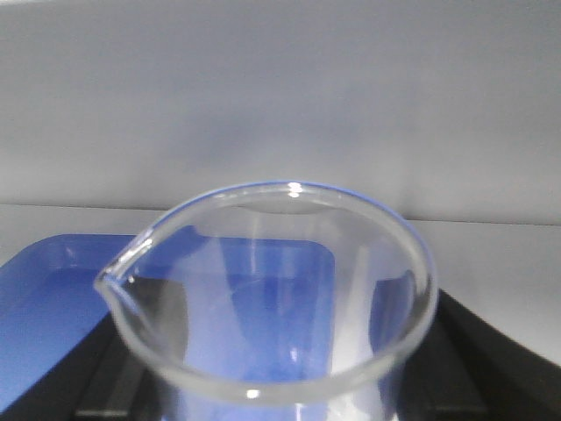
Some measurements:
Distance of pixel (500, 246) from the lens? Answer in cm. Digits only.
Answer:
44.7
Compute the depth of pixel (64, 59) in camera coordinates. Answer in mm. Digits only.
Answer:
515
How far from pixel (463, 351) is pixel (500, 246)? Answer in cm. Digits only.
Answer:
41.1
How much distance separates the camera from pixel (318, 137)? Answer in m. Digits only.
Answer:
0.492
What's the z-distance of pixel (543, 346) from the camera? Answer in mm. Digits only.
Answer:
330
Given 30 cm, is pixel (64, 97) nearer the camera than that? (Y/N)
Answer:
N
